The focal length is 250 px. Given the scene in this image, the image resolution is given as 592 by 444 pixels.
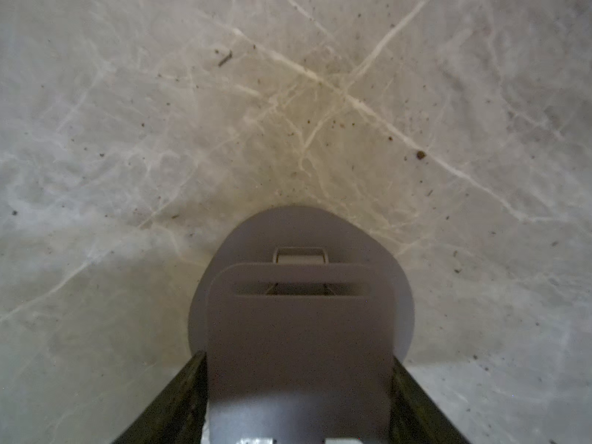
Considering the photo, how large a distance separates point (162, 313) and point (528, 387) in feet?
0.48

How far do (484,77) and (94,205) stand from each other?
0.504 ft

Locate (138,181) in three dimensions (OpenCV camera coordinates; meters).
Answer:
(-0.060, -0.015, 0.094)

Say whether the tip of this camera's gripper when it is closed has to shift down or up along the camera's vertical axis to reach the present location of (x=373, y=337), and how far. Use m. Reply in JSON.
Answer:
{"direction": "up", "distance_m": 0.020}

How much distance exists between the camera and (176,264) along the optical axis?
0.314 feet

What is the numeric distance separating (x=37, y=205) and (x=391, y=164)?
5.37 inches

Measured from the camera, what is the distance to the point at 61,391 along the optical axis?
3.81 inches

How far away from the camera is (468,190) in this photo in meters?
0.10

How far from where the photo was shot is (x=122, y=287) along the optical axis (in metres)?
0.10

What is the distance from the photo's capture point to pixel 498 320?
10.0cm

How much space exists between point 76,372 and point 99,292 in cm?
3.2

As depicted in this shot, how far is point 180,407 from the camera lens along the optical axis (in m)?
0.07

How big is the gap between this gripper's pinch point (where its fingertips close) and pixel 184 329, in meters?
0.04

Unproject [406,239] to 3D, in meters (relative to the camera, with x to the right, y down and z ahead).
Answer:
(0.043, 0.006, 0.098)

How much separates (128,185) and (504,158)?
0.14 m

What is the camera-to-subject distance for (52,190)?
0.304 ft

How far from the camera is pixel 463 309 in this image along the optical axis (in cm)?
10.0

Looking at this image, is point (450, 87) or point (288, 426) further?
point (450, 87)

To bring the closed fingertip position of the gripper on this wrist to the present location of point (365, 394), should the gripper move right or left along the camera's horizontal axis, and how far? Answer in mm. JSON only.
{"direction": "right", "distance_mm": 23}

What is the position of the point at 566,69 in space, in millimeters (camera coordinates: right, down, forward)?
(100, -53, 96)

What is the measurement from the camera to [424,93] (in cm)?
9.5

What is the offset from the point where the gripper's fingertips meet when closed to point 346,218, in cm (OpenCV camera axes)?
(2.2, -5.2, 0.2)

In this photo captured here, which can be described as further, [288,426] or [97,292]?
[97,292]

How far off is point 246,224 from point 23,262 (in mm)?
89
